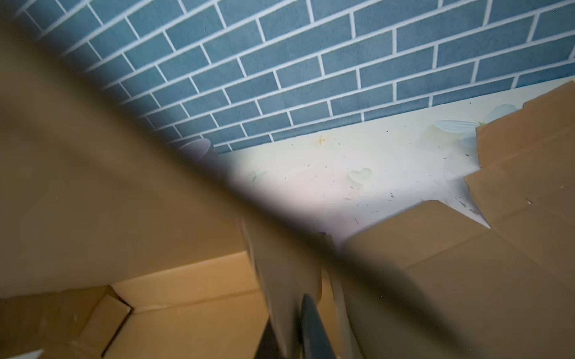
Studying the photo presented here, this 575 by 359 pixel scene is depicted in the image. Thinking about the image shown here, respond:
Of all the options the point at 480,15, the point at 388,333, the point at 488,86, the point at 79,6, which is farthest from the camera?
the point at 79,6

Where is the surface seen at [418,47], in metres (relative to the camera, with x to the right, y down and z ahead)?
(0.223, -0.210, 0.358)

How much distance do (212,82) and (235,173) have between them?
197 mm

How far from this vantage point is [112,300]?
0.843ft

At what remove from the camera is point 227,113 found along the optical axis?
510mm

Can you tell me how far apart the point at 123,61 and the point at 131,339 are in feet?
1.70

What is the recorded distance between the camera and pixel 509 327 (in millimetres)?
148

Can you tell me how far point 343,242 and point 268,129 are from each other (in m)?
0.35

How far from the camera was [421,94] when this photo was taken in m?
0.40

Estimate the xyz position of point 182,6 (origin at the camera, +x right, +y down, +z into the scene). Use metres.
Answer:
(-0.189, -0.290, 0.389)

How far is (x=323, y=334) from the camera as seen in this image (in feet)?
0.22

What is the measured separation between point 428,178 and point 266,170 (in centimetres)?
27.0

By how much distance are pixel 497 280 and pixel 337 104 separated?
1.196ft

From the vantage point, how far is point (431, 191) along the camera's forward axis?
256mm

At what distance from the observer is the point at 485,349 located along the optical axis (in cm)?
14.4

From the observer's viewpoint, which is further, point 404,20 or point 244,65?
point 244,65

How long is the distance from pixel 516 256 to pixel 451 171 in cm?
11.5

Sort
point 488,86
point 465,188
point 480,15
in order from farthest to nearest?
1. point 488,86
2. point 480,15
3. point 465,188

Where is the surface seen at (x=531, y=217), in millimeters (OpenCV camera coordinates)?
(236, 35, 196)

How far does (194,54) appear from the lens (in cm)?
43.9

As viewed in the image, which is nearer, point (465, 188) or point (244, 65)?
point (465, 188)

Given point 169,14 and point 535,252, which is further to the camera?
point 169,14

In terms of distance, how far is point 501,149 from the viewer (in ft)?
0.81
